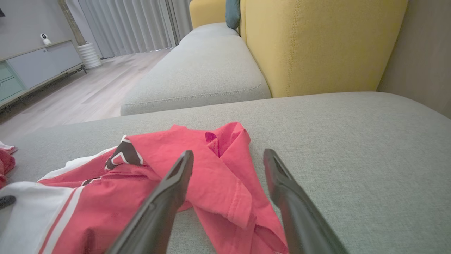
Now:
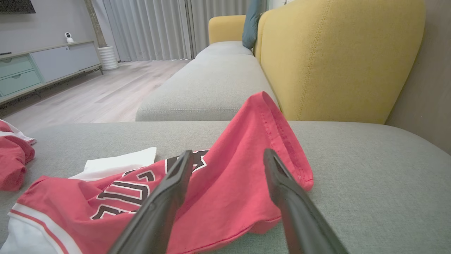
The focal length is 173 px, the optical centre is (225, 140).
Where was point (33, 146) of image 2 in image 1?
[13, 154]
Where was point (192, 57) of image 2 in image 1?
[176, 44]
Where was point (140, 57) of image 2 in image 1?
[123, 51]
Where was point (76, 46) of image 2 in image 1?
[54, 47]
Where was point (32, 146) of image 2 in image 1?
[12, 154]
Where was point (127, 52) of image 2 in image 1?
[109, 47]
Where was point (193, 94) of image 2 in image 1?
[177, 82]
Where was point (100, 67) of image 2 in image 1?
[82, 66]
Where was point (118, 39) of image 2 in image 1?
[98, 35]
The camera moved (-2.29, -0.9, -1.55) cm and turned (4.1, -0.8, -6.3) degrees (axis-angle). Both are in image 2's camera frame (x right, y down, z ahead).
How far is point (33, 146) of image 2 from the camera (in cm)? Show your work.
Same point in image 1: (13, 154)
Lens distortion: too large to triangulate
Depth: about 39.1 cm
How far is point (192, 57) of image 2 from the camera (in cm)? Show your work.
Same point in image 1: (176, 44)
Lens distortion: small
With the camera's turn undone = (176, 44) rotated by (-4.1, 0.8, 6.3) degrees = (190, 55)
Parallax in x = 190 - 192 = -2 px, too small to triangulate
Depth: about 351.3 cm
